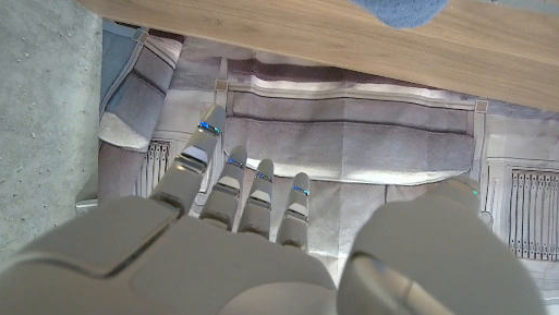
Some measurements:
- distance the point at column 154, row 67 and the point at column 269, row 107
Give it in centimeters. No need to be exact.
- That's roughly 25 cm.
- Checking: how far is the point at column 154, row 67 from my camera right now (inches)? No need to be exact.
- That's 21 in.
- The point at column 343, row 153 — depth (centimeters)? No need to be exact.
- Estimated at 51 cm.
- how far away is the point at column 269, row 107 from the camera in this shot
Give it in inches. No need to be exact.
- Close to 22 in.
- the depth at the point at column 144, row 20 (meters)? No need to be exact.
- 0.52 m or so.
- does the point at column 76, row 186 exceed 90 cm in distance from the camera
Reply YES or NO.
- NO.
